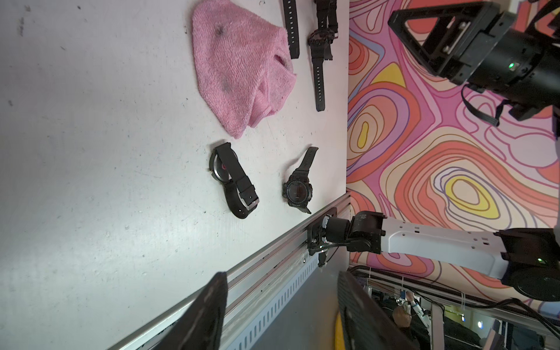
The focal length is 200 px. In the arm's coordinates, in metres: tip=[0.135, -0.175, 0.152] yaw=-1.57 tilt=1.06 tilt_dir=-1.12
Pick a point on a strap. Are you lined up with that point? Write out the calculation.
Strap: at (290, 12)
Spot straight below the gripper: (143, 228)
Error right in the picture ≈ 0.224 m
Error up in the picture ≈ 0.283 m
Picture right, in the arm's axes = (cos(yaw), sin(yaw)) = (cos(-1.57), sin(-1.57)) = (0.001, -1.000)
Picture up, in the arm's axes = (-sin(yaw), cos(yaw)) = (1.000, 0.001)
Move = error right × picture right + error up × picture up = 0.224 × (0.001, -1.000) + 0.283 × (1.000, 0.001) = (0.283, -0.224) m
Target = tip + move = (0.135, -0.175) + (0.283, -0.224) = (0.418, -0.399) m
Distance to move = √(0.283² + (-0.224)²) = 0.361 m
Lined up (within 0.02 m)? 0.361 ≥ 0.02, so no
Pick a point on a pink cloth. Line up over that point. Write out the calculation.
Pink cloth: at (246, 75)
Spot straight below the gripper: (143, 228)
Error right in the picture ≈ 0.082 m
Error up in the picture ≈ 0.136 m
Picture right, in the arm's axes = (cos(yaw), sin(yaw)) = (cos(-1.57), sin(-1.57)) = (0.001, -1.000)
Picture up, in the arm's axes = (-sin(yaw), cos(yaw)) = (1.000, 0.001)
Move = error right × picture right + error up × picture up = 0.082 × (0.001, -1.000) + 0.136 × (1.000, 0.001) = (0.136, -0.082) m
Target = tip + move = (0.135, -0.175) + (0.136, -0.082) = (0.271, -0.257) m
Distance to move = √(0.136² + (-0.082)²) = 0.159 m
Lined up already (within 0.02 m)? 0.159 ≥ 0.02, so no
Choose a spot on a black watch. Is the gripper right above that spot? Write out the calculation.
Black watch: at (296, 188)
Spot straight below the gripper: (143, 228)
Error right in the picture ≈ 0.226 m
Error up in the picture ≈ 0.005 m
Picture right, in the arm's axes = (cos(yaw), sin(yaw)) = (cos(-1.57), sin(-1.57)) = (0.001, -1.000)
Picture up, in the arm's axes = (-sin(yaw), cos(yaw)) = (1.000, 0.001)
Move = error right × picture right + error up × picture up = 0.226 × (0.001, -1.000) + 0.005 × (1.000, 0.001) = (0.005, -0.226) m
Target = tip + move = (0.135, -0.175) + (0.005, -0.226) = (0.140, -0.401) m
Distance to move = √(0.005² + (-0.226)²) = 0.226 m
Lined up (within 0.02 m)? 0.226 ≥ 0.02, so no
